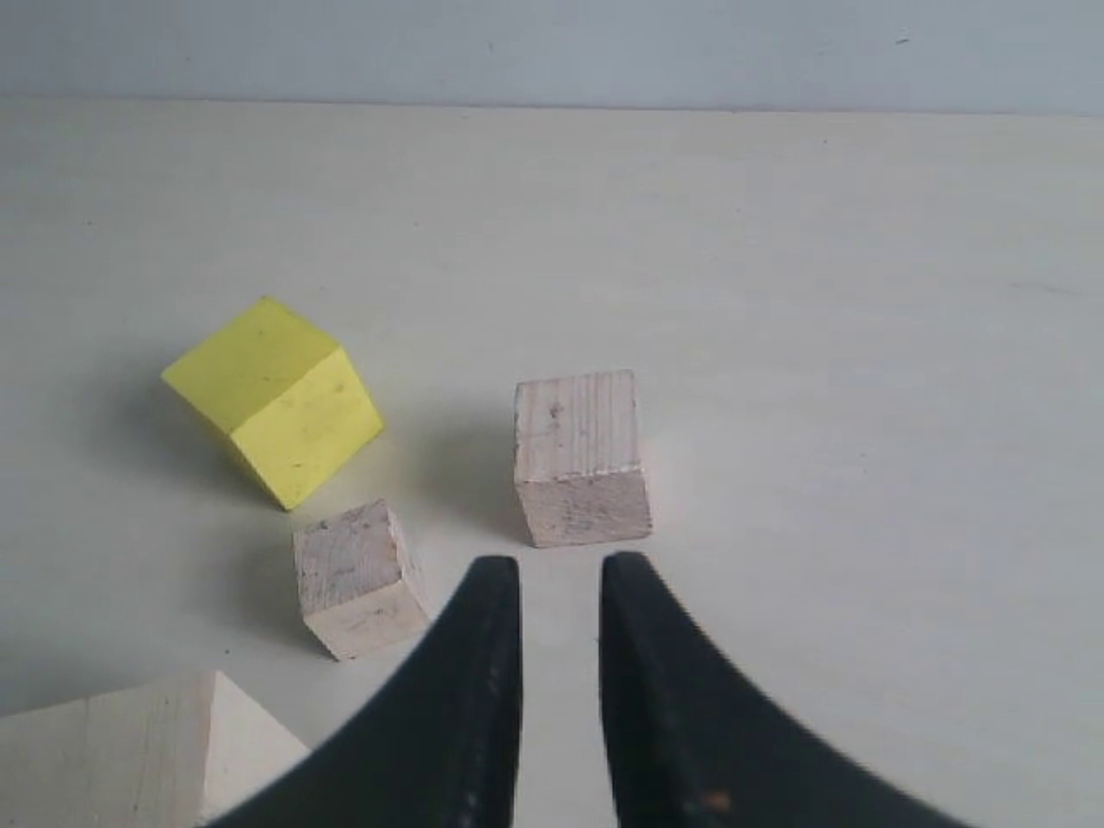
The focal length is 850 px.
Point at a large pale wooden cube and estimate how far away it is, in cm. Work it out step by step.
Position in the image: (577, 452)
Edges: (568, 378), (588, 542)
Size in the image = sqrt((588 - 568)**2 + (542 - 378)**2) = 165 px
Actual size ~ 6.8 cm
Depth = focal length * actual size / size in the image = 850 * 6.8 / 165 = 35.0 cm
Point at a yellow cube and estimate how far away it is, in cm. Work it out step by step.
Position in the image: (269, 380)
Edges: (223, 330), (341, 463)
Size in the image = sqrt((341 - 223)**2 + (463 - 330)**2) = 178 px
Actual size ~ 8.1 cm
Depth = focal length * actual size / size in the image = 850 * 8.1 / 178 = 38.7 cm
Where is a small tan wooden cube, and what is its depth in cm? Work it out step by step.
Position in the image: (363, 604)
Edges: (332, 519), (381, 646)
Size in the image = sqrt((381 - 332)**2 + (646 - 519)**2) = 136 px
Actual size ~ 5.4 cm
Depth = focal length * actual size / size in the image = 850 * 5.4 / 136 = 33.8 cm
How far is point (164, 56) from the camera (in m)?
0.654
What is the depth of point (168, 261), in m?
0.548
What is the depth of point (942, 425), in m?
0.359
